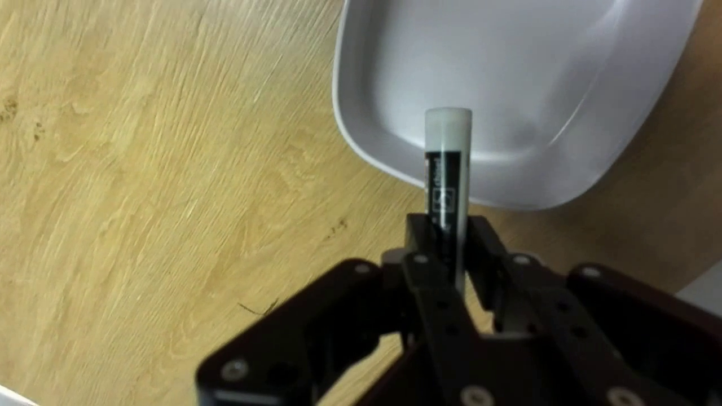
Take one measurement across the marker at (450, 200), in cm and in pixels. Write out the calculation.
True size ≈ 1.6 cm
Endpoints: (426, 200), (467, 201)
Size in the image = √((467 - 426)² + (201 - 200)²) = 41 px
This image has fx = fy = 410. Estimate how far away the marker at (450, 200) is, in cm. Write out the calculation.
Distance from the camera = focal length × true size / size in the image = 410 × 1.6 / 41 = 16.0 cm
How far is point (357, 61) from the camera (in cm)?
26.2
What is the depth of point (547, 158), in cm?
28.7
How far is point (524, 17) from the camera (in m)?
0.268
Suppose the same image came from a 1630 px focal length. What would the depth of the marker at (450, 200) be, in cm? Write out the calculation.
Distance from the camera = focal length × true size / size in the image = 1630 × 1.6 / 41 = 63.6 cm
